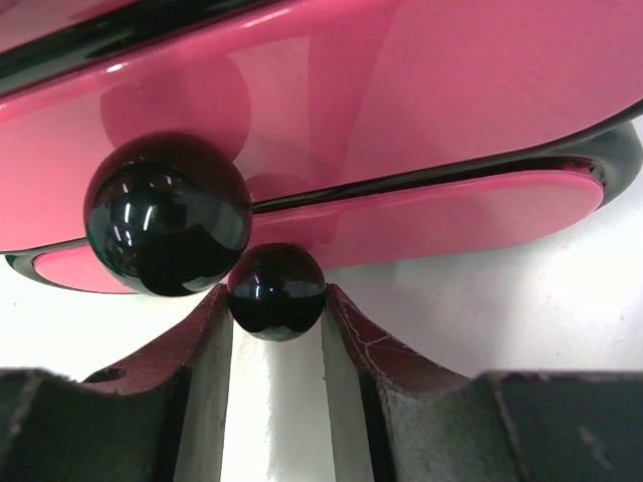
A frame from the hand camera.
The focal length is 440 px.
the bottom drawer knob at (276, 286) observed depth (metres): 0.120
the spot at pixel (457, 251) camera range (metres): 0.139
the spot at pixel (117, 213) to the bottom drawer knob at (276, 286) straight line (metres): 0.058
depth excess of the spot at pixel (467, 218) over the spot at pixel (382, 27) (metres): 0.056
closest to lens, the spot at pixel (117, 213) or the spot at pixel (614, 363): spot at pixel (117, 213)
